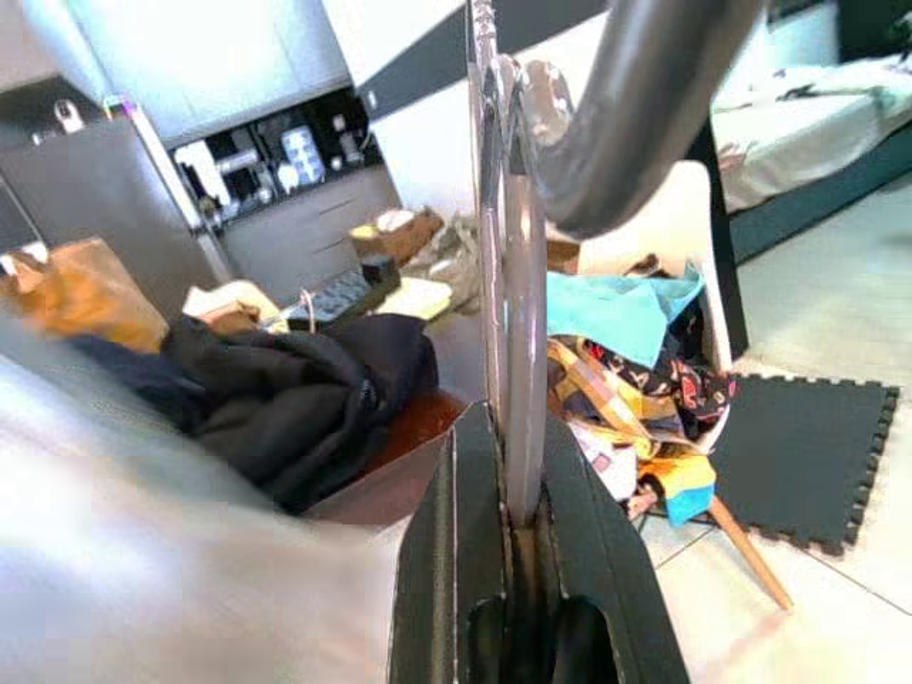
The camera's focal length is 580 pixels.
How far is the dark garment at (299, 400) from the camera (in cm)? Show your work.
Real span ≈ 17.4 cm
Endpoints: (299, 333), (300, 511)
Apparent span = √((300 − 299)² + (511 − 333)²) = 178 px
Distance from the camera = focal length × real span ÷ apparent span = 580 × 17.4 ÷ 178 = 56.7 cm
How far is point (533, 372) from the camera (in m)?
0.069
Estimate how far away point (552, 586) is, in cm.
6.6
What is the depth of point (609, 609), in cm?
6.2
